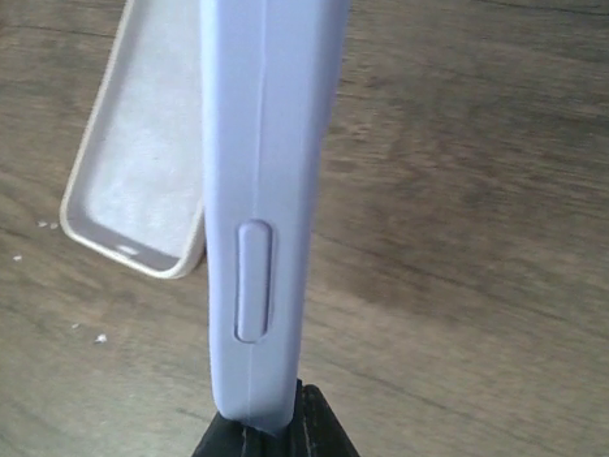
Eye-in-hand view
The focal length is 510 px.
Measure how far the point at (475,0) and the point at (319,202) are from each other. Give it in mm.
94 mm
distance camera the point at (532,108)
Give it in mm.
182 mm
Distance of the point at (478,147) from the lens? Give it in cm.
18.6 cm
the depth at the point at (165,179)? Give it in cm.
22.5 cm
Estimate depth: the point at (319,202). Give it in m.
0.205 m
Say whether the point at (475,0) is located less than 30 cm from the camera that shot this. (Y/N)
Y
